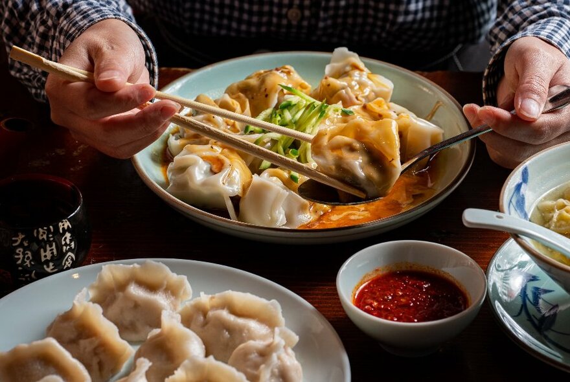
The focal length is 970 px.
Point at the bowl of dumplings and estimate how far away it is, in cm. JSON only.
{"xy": [340, 146], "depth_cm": 63.4}
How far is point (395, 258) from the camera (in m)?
0.555
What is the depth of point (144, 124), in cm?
60.6
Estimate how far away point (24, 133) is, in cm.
70.7
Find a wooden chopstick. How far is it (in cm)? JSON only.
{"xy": [193, 123], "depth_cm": 60.9}
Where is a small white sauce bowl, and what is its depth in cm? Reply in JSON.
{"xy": [424, 259], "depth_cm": 55.2}
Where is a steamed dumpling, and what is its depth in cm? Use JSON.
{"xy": [233, 320], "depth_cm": 52.2}
